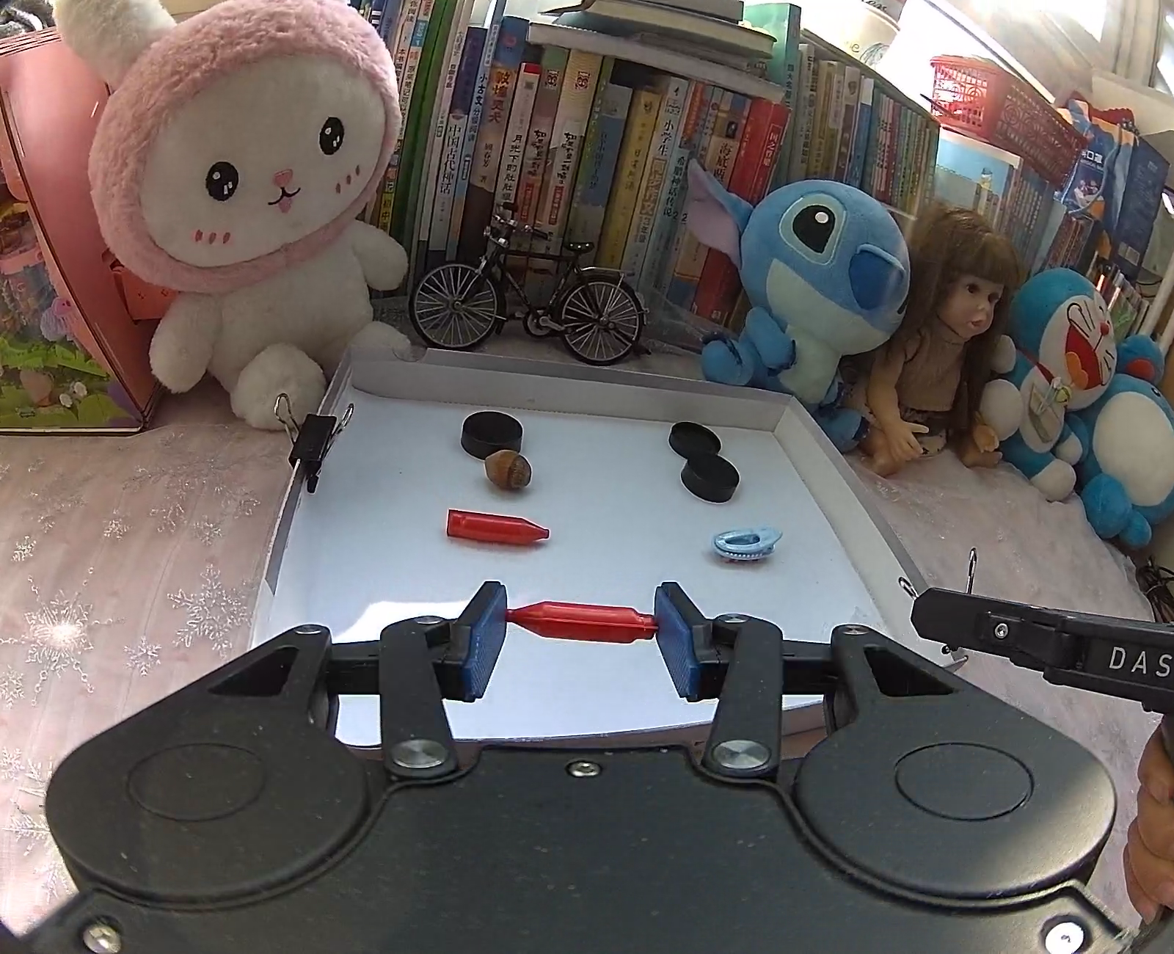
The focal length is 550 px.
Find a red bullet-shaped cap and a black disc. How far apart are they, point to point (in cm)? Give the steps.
Red bullet-shaped cap: at (491, 528), depth ≈ 24.1 cm
Black disc: at (486, 432), depth ≈ 29.3 cm
Offset in the image plane ≈ 4.7 cm
Depth offset = 29.3 − 24.1 = 5.2 cm
Distance = √(offset in the image plane² + depth offset²) = √(4.7² + 5.2²) = 7.0 cm
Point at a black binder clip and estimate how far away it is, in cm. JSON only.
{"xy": [312, 439], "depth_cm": 22.3}
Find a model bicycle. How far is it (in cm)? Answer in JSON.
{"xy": [593, 310], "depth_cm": 40.7}
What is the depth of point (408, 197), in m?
0.36
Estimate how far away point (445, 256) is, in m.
0.40
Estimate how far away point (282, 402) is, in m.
0.24
